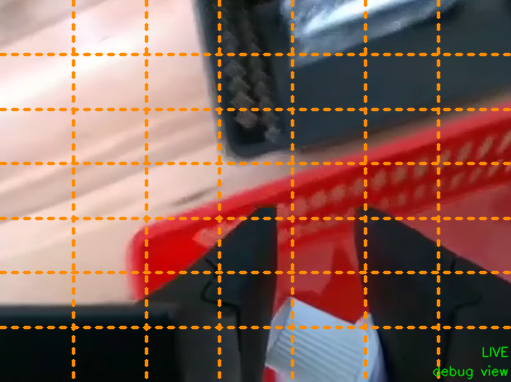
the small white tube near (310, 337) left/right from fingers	Left by 0.004 meters.
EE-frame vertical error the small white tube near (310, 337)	Down by 0.010 meters.
